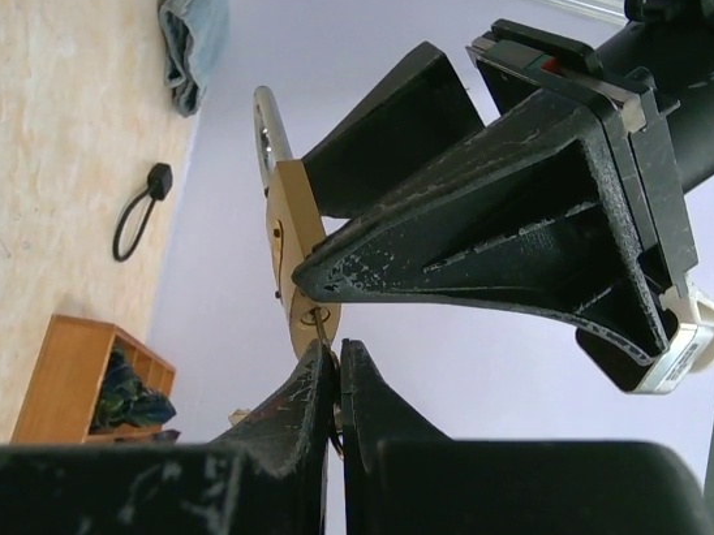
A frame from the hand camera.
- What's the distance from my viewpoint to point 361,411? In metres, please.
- 0.089 metres.
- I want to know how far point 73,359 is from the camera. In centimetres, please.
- 38.4 centimetres.
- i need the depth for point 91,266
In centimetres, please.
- 45.5 centimetres.
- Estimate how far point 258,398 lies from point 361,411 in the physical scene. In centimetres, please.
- 68.3 centimetres.
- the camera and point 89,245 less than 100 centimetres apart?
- Yes.
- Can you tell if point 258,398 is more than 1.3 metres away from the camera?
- No.
